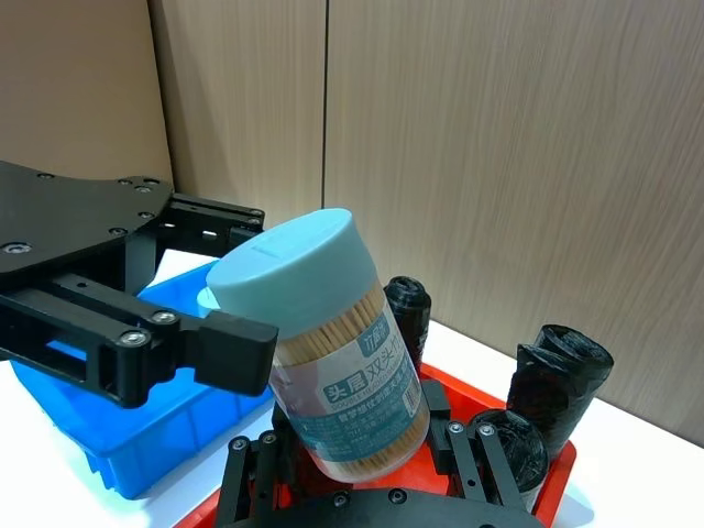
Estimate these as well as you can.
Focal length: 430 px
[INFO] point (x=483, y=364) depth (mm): 509
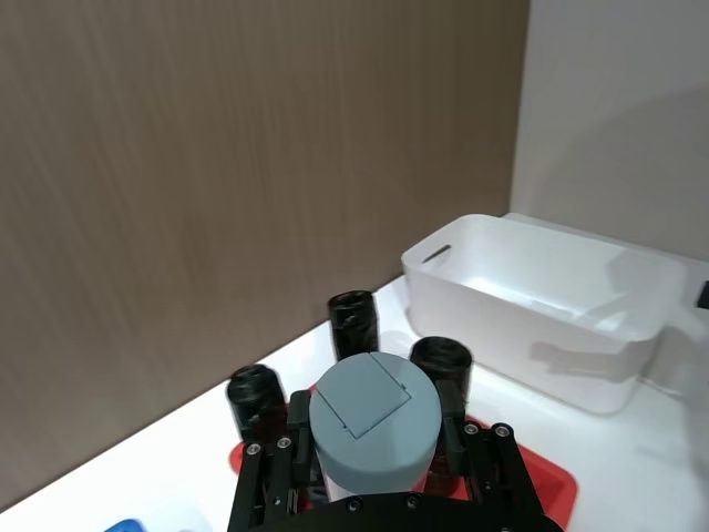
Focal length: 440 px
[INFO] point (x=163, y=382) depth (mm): 491
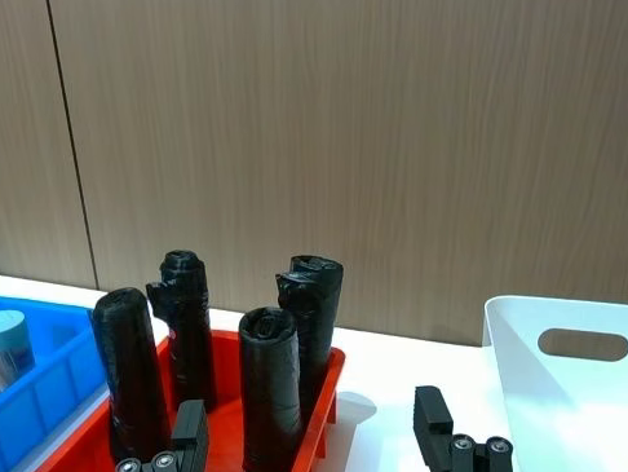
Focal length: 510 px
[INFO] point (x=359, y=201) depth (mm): 585
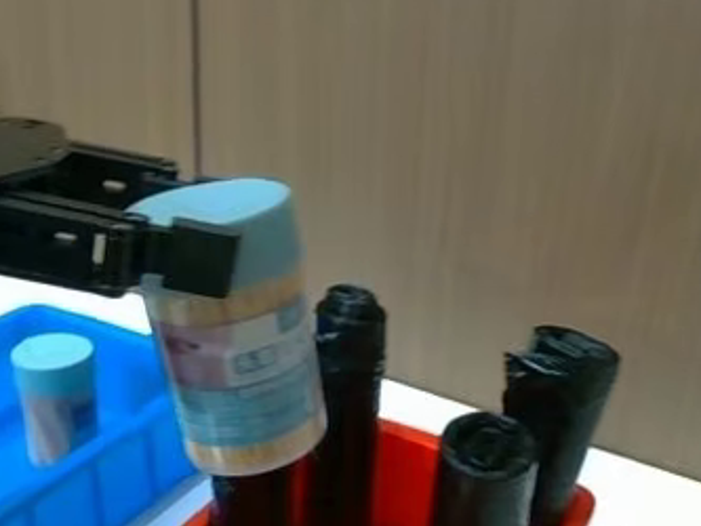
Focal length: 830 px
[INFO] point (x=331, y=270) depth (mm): 685
